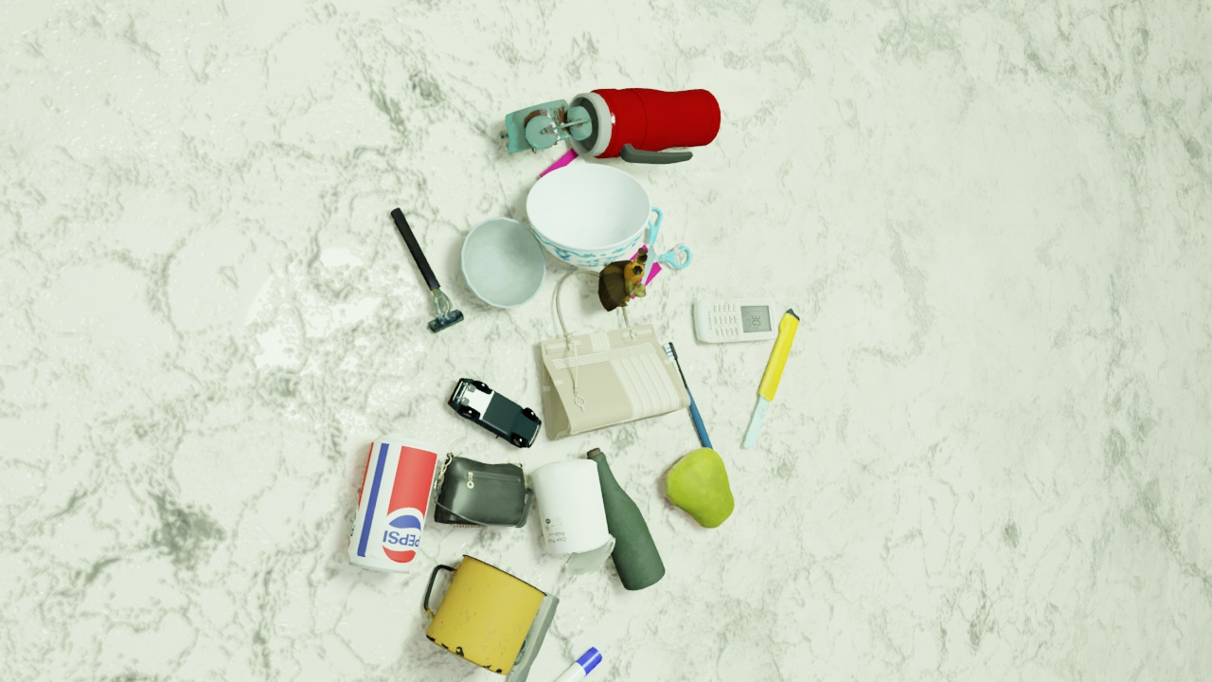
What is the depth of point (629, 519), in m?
1.02
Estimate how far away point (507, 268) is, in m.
0.99
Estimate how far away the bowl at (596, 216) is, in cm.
103.0
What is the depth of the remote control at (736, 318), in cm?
119.6
